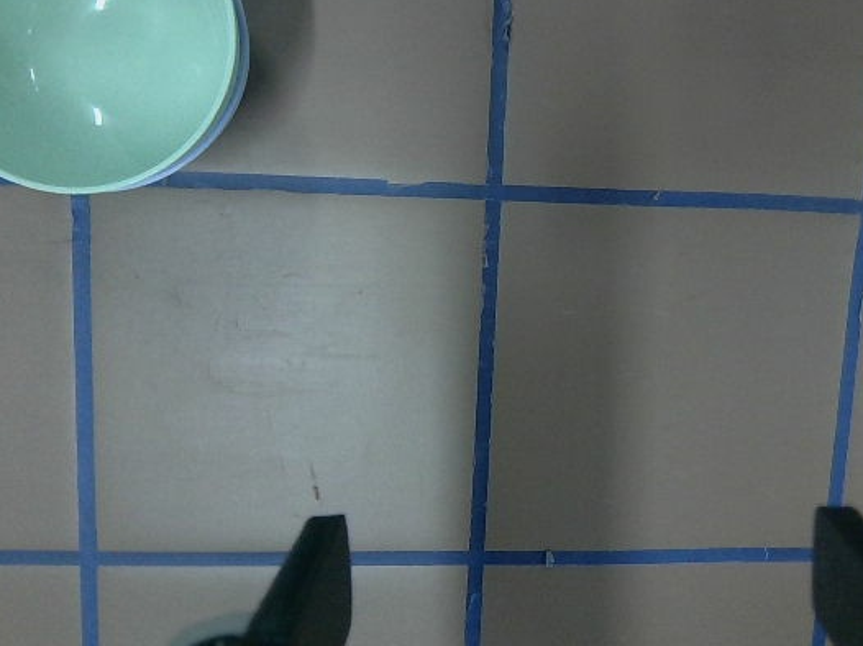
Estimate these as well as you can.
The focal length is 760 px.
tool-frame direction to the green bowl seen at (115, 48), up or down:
up
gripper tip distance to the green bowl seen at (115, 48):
390 millimetres
